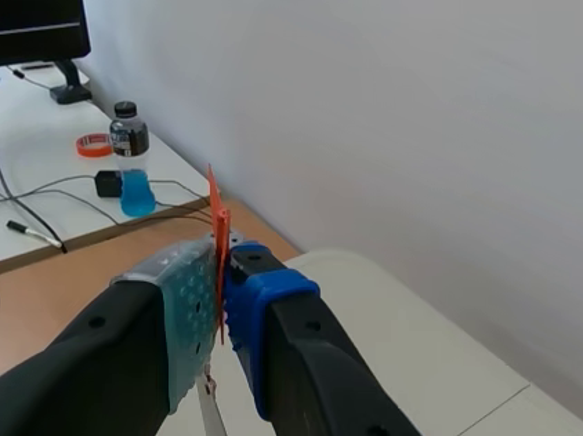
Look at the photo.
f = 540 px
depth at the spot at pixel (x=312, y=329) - 9cm
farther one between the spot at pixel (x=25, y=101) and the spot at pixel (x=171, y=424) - The spot at pixel (x=25, y=101)
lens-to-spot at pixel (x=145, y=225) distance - 106cm
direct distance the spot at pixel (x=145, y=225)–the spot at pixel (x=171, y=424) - 67cm
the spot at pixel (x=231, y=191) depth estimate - 117cm
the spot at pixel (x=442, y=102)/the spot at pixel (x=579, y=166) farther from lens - The spot at pixel (x=442, y=102)
